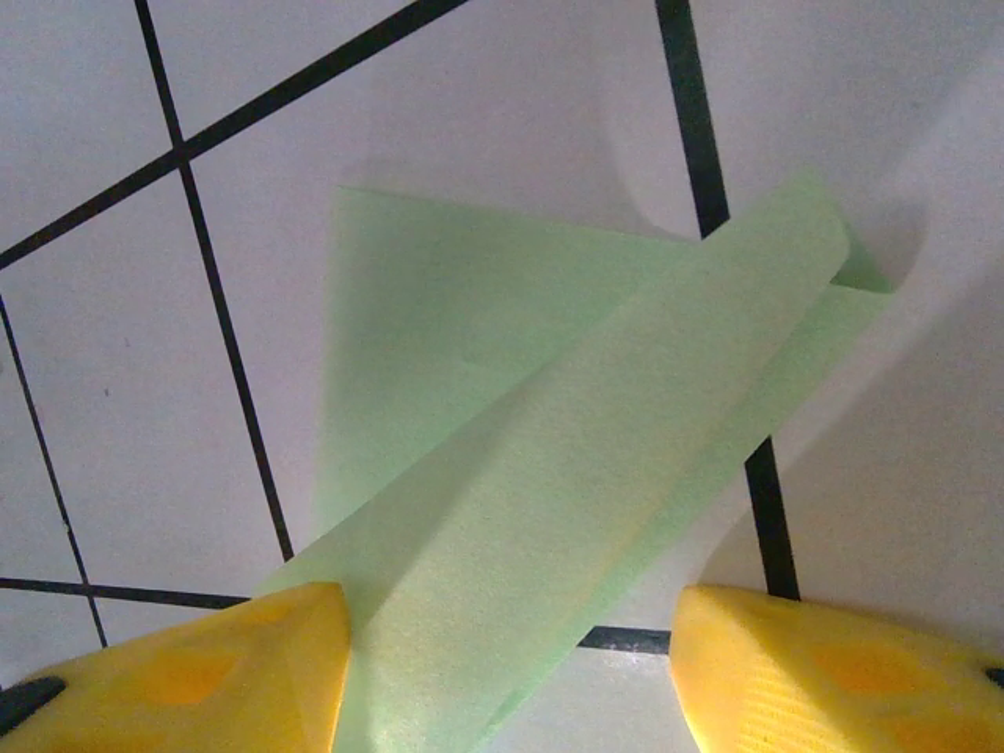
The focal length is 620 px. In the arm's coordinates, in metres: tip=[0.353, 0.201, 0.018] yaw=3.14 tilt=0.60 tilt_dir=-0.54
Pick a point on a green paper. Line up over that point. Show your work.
Green paper: at (490, 537)
Spot straight below the gripper: (520, 606)
Error right in the image ≈ -0.005 m
Error up in the image ≈ 0.010 m
Image right, in the arm's axes = (cos(yaw), sin(yaw)) = (cos(3.14), sin(3.14)) = (-1.000, 0.002)
Image up, in the arm's axes = (-sin(yaw), cos(yaw)) = (-0.002, -1.000)
Move = error right × image right + error up × image up = -0.005 × (-1.000, 0.002) + 0.010 × (-0.002, -1.000) = (0.005, -0.010) m
New position = tip + move = (0.353, 0.201) + (0.005, -0.010) = (0.358, 0.191) m
Length of the move = √(0.005² + (-0.010)²) = 0.011 m
Lined up to begin with (within 0.02 m)? 0.011 < 0.02, so yes
